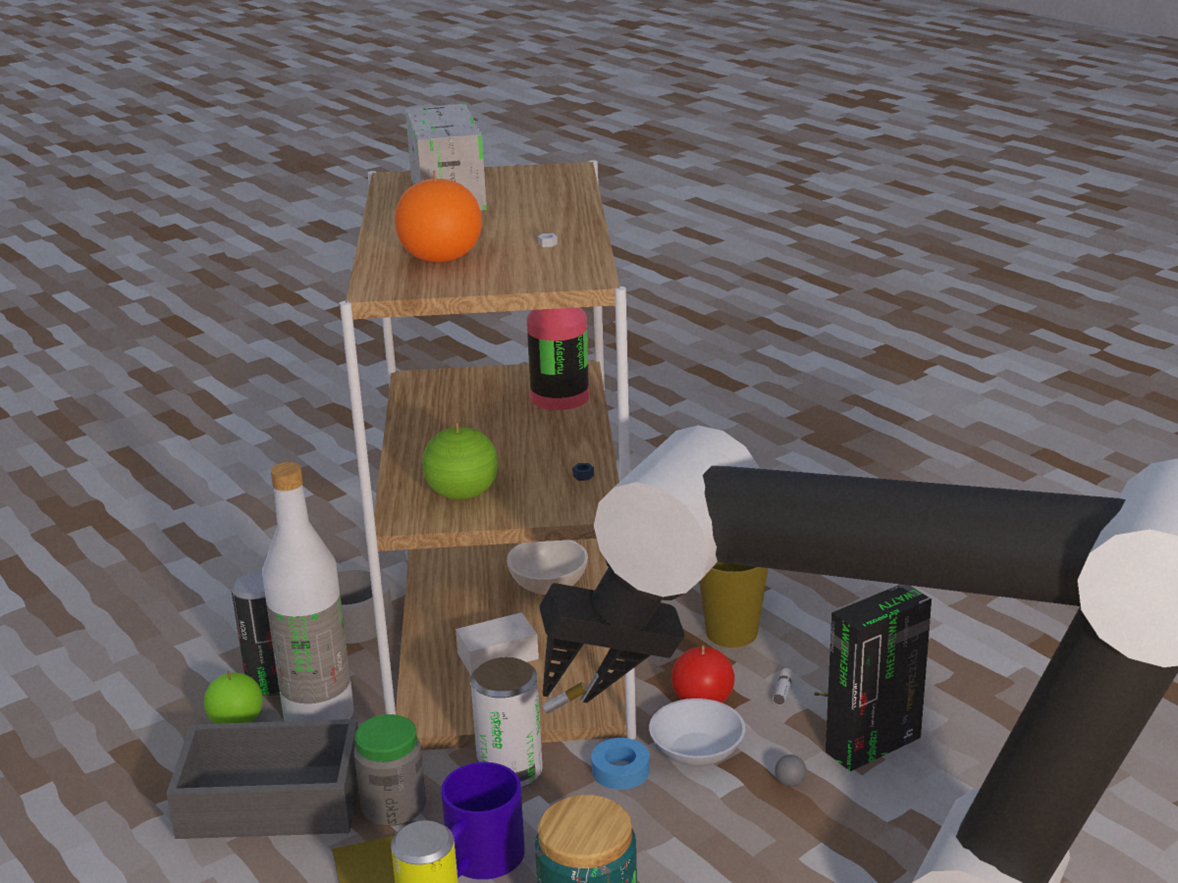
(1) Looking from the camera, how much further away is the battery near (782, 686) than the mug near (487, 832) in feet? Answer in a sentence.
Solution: Seen from the camera, the battery near (782, 686) lies further off than the mug near (487, 832) by about 0.8 feet.
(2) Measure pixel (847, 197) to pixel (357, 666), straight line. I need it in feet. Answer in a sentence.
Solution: Pixel (847, 197) and pixel (357, 666) are 5.9 feet apart.
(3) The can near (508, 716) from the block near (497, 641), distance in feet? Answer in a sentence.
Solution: The Euclidean distance from the can near (508, 716) to the block near (497, 641) measures 0.7 feet.
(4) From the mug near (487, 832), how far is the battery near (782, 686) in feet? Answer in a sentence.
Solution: distance from the mug near (487, 832) to the battery near (782, 686) is roughly 1.3 feet
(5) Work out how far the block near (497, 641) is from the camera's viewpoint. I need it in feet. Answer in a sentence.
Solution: In this image, the depth of the block near (497, 641) is roughly 5.7 feet.
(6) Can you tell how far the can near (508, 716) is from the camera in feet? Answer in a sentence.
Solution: In camera coordinates, the can near (508, 716) has a depth of 5.1 feet.
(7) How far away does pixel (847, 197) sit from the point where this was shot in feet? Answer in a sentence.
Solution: By my estimate, pixel (847, 197) is 10.5 feet from the camera.
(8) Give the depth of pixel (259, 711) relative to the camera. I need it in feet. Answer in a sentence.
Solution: The camera's distance to pixel (259, 711) comes out to 5.5 feet.
